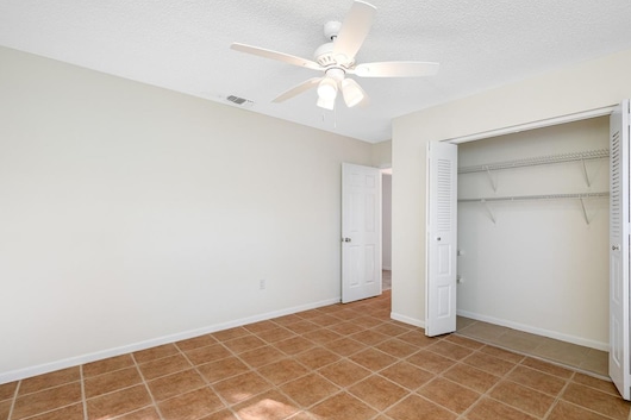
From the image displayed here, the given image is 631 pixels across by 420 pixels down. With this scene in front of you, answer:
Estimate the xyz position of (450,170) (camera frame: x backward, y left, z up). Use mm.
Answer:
(-3609, -1576, 452)

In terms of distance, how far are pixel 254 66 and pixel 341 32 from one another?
4.56ft

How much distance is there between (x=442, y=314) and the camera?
11.5 ft

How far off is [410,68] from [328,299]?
367 cm

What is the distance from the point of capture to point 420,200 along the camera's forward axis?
391 cm

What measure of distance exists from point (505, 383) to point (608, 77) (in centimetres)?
265

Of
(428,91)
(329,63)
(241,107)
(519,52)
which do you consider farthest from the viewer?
(241,107)

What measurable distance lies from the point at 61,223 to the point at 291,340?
2432mm

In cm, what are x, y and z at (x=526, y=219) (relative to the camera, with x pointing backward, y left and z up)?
(-361, -250, -11)

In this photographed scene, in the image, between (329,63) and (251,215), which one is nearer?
(329,63)

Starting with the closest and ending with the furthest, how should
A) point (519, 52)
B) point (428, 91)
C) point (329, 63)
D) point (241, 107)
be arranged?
point (329, 63) → point (519, 52) → point (428, 91) → point (241, 107)

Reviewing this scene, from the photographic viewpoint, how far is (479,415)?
207 centimetres

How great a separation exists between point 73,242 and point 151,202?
2.42ft

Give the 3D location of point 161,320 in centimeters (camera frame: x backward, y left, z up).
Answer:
(-344, 162, -118)

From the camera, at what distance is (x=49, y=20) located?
2.38 m

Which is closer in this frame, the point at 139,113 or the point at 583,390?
the point at 583,390

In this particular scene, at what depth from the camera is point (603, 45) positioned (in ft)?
7.84

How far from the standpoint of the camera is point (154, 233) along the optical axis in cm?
342

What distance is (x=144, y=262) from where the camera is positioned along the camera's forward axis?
3.36 m

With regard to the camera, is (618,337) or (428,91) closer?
(618,337)

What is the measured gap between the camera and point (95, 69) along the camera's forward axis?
3.10 m

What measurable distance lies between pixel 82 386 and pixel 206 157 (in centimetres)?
240

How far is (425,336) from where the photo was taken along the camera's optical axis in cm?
352
